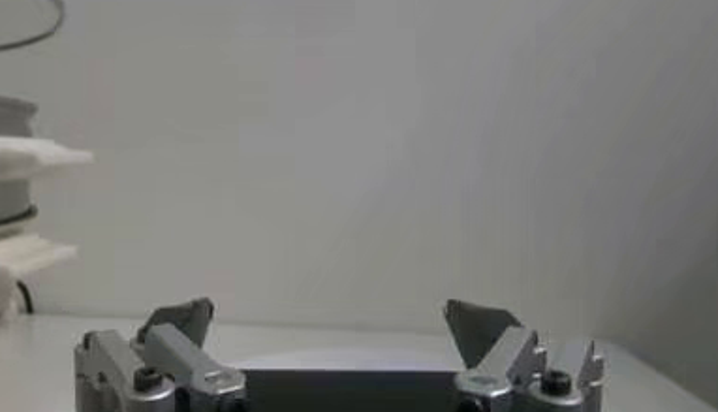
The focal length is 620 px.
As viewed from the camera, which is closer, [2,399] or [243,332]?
[2,399]

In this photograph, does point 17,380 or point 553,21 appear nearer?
point 17,380

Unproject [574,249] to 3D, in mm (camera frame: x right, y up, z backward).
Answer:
(225, -44, -678)

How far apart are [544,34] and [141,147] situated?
0.45 metres

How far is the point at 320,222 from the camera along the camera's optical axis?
2.204ft

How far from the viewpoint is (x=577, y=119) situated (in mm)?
662

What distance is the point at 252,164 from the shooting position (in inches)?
26.17

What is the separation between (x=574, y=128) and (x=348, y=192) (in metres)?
0.25

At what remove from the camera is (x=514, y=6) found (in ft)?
2.13

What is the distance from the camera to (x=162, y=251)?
0.67 m

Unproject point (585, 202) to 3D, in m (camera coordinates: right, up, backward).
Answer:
(0.236, 0.005, -0.672)

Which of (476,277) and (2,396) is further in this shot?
(476,277)

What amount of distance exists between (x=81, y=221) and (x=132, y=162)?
3.46 inches

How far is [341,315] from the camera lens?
2.241 ft

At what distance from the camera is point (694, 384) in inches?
27.29

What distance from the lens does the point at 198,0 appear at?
649 millimetres

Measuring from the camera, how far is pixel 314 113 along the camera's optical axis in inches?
26.03

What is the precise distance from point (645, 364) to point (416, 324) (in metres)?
0.22

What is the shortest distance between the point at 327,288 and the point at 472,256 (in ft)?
0.52

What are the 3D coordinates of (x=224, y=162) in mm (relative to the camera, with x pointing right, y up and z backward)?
(-149, 48, -664)

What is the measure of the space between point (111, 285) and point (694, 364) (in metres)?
0.63
